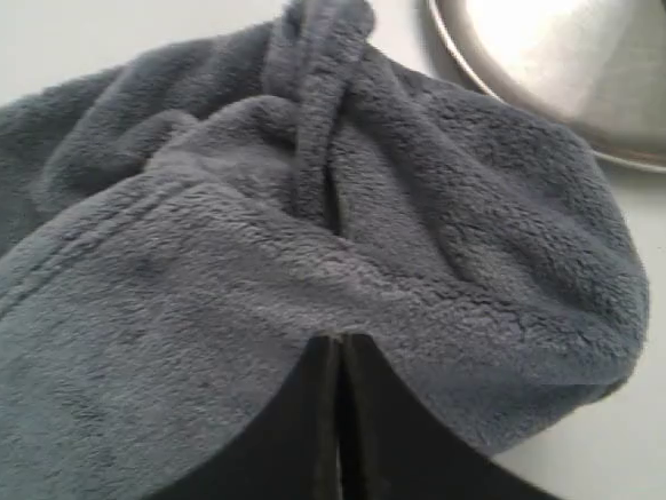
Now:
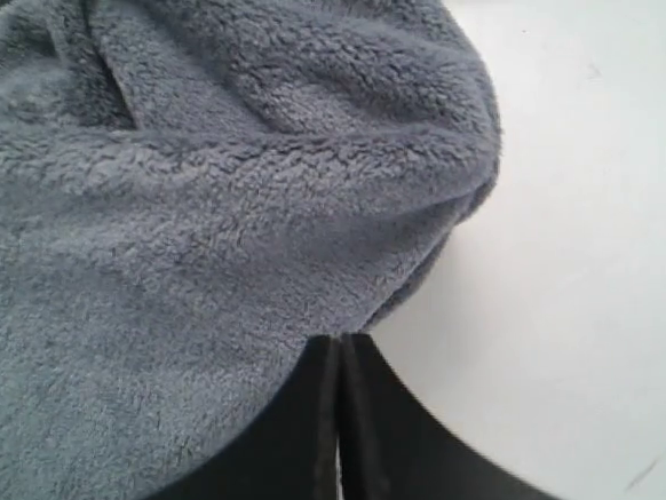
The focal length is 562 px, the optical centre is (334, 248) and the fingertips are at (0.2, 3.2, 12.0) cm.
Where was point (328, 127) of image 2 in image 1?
[507, 289]
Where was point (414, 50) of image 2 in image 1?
[600, 255]
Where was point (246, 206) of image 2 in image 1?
[430, 335]
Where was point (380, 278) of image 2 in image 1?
[509, 432]
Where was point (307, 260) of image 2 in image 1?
[455, 394]
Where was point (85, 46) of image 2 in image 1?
[322, 158]
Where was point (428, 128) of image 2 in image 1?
[595, 321]
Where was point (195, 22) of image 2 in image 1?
[427, 176]
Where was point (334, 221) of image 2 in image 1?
[495, 372]
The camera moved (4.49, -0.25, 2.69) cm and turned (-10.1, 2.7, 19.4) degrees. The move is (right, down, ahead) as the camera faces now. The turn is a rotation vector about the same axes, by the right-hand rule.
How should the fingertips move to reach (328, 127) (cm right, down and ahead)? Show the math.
Same point in image 1: (507, 289)
Lens distortion: small
Corrected for the turn = (507, 289) rotated by (10.1, -2.7, -19.4) degrees = (468, 136)
Disparity in x = 468 - 328 = 140 px
Pixels from centre = 468 - 334 = 134 px
Depth = (focal length · move right - pixels from centre · move ahead) / disparity = (562 · 4.49 - 134 · 2.69) / 140 = (2523.38 - 360.46) / 140 = 2162.92 / 140 = 15.4 cm
Right of the camera = (x - centre x) · depth / focal length = (328 - 334) · 15.4 / 562 = -0.2 cm
Down from the camera = (y - centre y) · depth / focal length = (127 - 248) · 15.4 / 562 = -3.3 cm
From the fingertips = (right, down, depth) - fingertips = (-0.2, -3.3, 15.4) - (0.2, 3.2, 12.0) = (-0.4, -6.5, 3.4) cm
Between the fingers? no
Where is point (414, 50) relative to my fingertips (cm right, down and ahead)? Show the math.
Same point in image 1: (600, 255)
Lens distortion: small
Corrected for the turn = (600, 255) rotated by (10.1, -2.7, -19.4) degrees = (546, 72)
Disparity in x = 546 - 414 = 132 px
Pixels from centre = 546 - 334 = 212 px
Depth = (focal length · move right - pixels from centre · move ahead) / disparity = (562 · 4.49 - 212 · 2.69) / 132 = (2523.38 - 570.28) / 132 = 1953.1 / 132 = 14.8 cm
Right of the camera = (x - centre x) · depth / focal length = (414 - 334) · 14.8 / 562 = 2.1 cm
Down from the camera = (y - centre y) · depth / focal length = (50 - 248) · 14.8 / 562 = -5.2 cm
From the fingertips = (right, down, depth) - fingertips = (2.1, -5.2, 14.8) - (0.2, 3.2, 12.0) = (1.9, -8.4, 2.8) cm
Between the fingers? no
